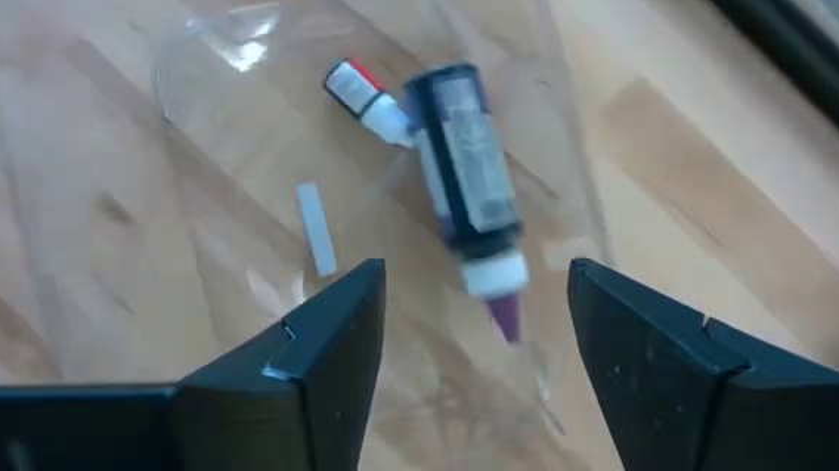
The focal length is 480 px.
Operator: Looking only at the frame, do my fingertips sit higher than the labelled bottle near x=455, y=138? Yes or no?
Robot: No
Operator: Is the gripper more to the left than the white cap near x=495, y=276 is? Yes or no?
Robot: Yes
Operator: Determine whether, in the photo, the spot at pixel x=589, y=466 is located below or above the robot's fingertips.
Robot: Below
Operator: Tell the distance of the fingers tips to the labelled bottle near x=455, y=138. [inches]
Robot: 4 inches
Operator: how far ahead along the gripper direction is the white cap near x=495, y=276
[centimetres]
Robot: 8 centimetres
